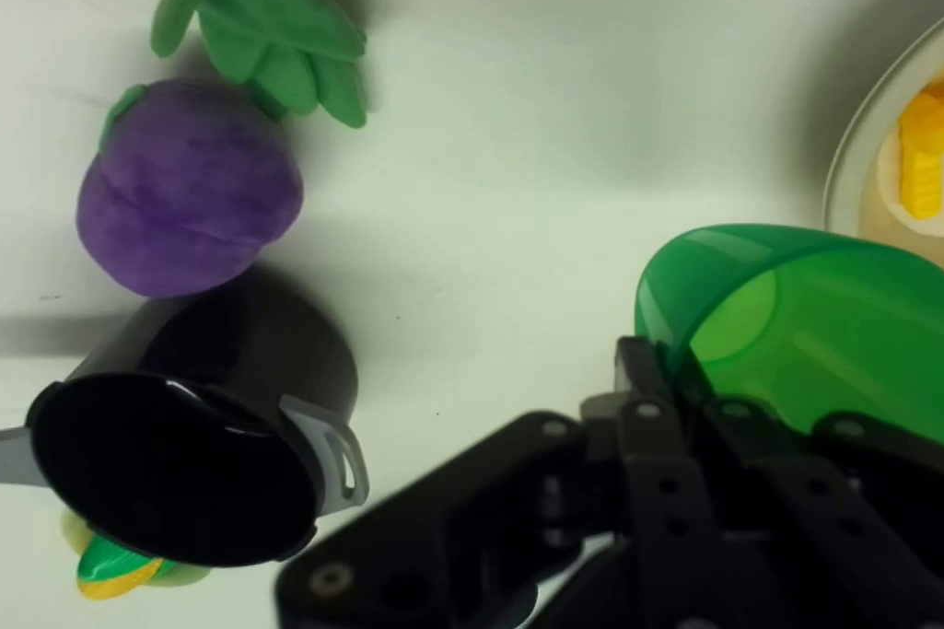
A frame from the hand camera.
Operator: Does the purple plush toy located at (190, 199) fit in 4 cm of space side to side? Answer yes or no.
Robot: No.
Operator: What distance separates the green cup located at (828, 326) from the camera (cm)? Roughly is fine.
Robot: Roughly 20 cm.
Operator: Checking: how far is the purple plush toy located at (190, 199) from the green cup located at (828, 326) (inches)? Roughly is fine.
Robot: Best guess: 8 in.
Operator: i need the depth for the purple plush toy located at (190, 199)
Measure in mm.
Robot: Its depth is about 228 mm.
